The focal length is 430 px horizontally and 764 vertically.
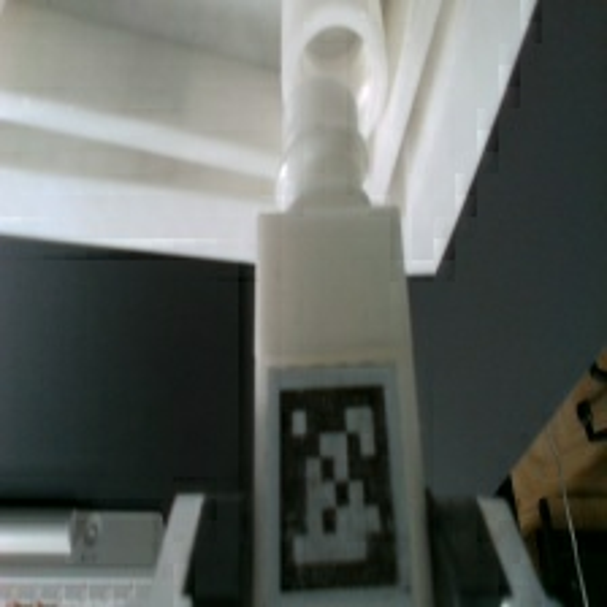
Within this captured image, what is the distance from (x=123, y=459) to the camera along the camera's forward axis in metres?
0.31

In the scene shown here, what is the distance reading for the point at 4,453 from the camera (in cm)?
30.0

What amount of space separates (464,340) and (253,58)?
16.3 cm

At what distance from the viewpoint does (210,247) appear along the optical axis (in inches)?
6.24

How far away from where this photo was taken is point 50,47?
140 mm

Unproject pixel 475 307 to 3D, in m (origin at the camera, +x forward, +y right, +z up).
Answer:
(0.238, 0.093, -0.003)

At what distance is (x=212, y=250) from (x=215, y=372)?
11.0cm

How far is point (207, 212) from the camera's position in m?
0.15

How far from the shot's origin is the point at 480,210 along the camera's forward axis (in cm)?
20.3

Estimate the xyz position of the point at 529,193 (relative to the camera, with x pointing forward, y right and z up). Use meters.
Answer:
(0.199, 0.103, 0.027)

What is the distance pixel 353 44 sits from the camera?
12.5cm

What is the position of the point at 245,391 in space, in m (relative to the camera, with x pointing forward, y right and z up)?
(0.272, -0.040, -0.033)

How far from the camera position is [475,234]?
0.21m

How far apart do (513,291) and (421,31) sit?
5.54 inches

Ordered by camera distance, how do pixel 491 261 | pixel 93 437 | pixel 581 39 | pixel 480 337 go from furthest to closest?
pixel 93 437
pixel 480 337
pixel 491 261
pixel 581 39

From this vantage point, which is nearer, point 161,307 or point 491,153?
point 491,153

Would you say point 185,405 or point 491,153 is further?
point 185,405

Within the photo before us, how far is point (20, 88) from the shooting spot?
132 mm

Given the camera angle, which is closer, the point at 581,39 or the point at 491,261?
the point at 581,39

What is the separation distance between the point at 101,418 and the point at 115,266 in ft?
0.32

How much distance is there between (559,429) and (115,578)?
6.612 feet

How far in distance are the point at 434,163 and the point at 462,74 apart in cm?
2.0

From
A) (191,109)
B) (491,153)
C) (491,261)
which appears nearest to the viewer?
(191,109)
